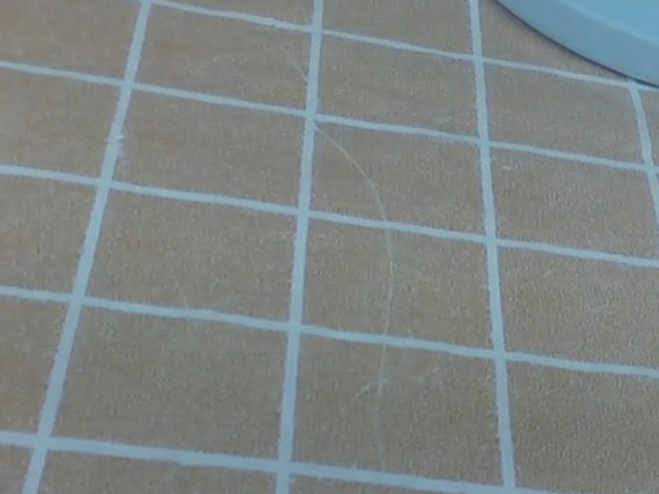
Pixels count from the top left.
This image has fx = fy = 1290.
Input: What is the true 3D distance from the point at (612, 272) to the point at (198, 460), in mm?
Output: That's roughly 124 millimeters.
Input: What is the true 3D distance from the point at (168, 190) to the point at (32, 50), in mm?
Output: That's roughly 62 millimeters.
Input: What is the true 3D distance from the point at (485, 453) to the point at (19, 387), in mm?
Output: That's roughly 101 millimeters.
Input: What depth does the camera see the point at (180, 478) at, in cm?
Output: The point at (180, 478) sits about 26.4 centimeters away.
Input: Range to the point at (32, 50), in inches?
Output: 14.0 inches.
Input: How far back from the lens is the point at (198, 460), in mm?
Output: Estimated at 269 millimeters.
